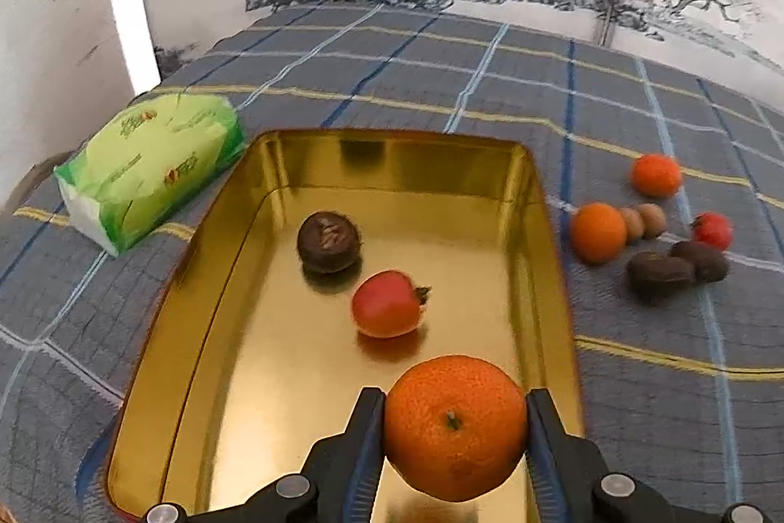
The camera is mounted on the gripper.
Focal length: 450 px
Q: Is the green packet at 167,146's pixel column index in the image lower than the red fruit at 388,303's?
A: Yes
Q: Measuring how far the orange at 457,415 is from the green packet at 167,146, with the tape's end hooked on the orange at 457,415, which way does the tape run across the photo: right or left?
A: Left
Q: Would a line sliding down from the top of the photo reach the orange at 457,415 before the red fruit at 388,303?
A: No
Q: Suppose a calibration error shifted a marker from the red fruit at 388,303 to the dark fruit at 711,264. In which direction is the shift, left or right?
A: Right
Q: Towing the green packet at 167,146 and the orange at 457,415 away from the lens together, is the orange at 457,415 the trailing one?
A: Yes
